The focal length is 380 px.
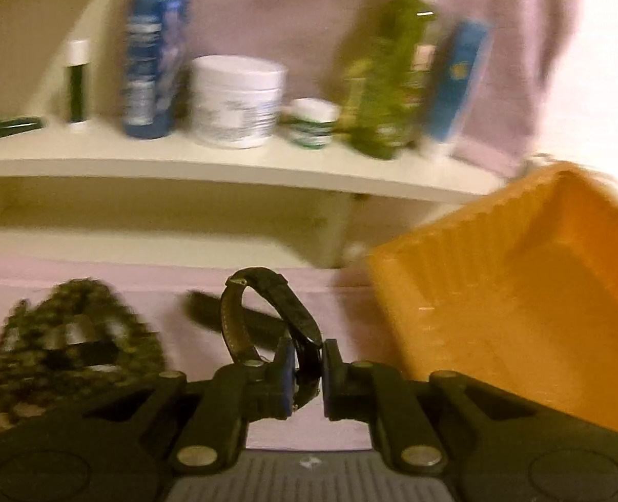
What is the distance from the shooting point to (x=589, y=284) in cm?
26.5

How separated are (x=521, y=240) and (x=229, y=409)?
11.91 inches

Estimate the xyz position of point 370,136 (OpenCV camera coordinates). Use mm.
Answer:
(48, -90, 287)

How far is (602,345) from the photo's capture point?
0.741 ft

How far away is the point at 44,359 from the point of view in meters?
0.170

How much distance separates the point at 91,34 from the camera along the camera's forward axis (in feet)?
0.757

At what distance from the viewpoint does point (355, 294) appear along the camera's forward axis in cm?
30.4

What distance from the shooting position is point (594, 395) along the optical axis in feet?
0.665

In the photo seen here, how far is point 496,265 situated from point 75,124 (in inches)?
14.27

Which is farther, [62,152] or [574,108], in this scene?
[574,108]

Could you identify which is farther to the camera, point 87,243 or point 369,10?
point 87,243

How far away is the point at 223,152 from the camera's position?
25.1cm

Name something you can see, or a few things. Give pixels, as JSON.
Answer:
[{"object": "watch", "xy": [291, 307]}]

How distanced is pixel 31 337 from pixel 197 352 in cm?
10.6

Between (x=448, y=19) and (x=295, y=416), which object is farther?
(x=448, y=19)

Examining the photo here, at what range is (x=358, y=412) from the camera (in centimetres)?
9.3

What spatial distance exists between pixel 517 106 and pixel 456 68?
0.100m

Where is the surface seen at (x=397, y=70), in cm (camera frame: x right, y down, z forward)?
(6.6, -13.5, 25.6)
